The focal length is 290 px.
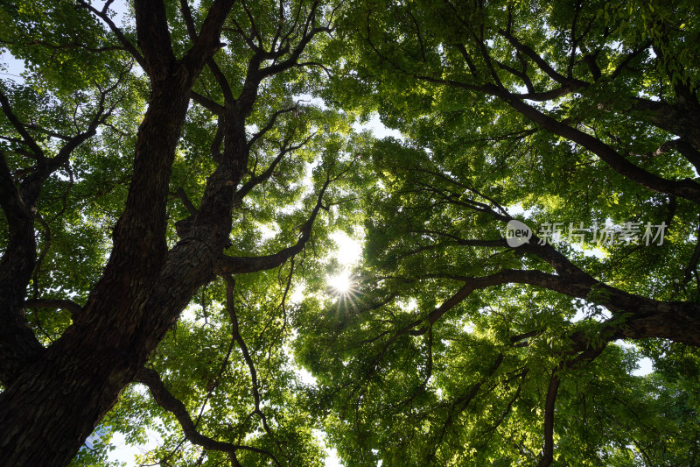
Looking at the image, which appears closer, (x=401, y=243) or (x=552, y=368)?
(x=552, y=368)

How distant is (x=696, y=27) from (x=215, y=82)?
9.99 m

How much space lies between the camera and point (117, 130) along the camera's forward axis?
878 cm

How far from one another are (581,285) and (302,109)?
8956mm

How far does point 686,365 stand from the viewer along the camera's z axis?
663cm

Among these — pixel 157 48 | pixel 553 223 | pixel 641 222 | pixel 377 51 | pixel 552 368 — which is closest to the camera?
pixel 157 48

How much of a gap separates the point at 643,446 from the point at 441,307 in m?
6.26

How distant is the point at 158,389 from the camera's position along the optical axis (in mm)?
4750

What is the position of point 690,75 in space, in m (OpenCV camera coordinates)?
(6.46, -2.99, 5.41)

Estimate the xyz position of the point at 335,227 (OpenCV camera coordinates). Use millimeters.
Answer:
(-570, -242, 11273)

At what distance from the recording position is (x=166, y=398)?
4867mm

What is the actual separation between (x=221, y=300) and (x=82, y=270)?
3.34m

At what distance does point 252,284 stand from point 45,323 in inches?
174

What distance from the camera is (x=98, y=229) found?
866cm

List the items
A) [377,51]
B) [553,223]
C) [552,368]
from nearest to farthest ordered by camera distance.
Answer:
[552,368] → [377,51] → [553,223]

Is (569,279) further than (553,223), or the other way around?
(553,223)

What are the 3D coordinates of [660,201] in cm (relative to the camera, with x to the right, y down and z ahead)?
(746, -76, 686)

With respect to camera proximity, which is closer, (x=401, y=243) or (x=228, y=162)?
(x=228, y=162)

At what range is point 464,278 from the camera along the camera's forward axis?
21.1ft

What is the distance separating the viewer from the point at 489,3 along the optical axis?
5488 mm

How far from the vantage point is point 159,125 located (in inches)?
125

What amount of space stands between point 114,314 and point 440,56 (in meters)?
8.13

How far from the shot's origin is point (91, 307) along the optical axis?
8.77ft
